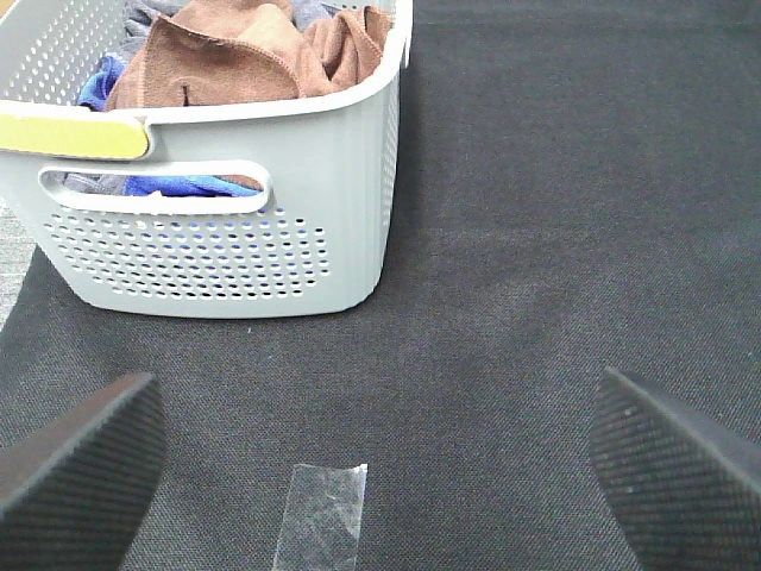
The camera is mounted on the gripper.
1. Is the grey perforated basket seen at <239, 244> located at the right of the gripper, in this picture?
no
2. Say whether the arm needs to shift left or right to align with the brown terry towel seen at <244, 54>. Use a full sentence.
To grasp the brown terry towel seen at <244, 54>, the jaws have to slide left.
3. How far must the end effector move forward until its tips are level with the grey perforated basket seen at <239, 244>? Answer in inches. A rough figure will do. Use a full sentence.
Along where the gripper points, the separation between its tips and the grey perforated basket seen at <239, 244> is 9 in.
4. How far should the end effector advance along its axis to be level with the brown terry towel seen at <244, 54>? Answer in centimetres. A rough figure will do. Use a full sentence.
The approach-axis offset between the TCP and the brown terry towel seen at <244, 54> is 37 cm.
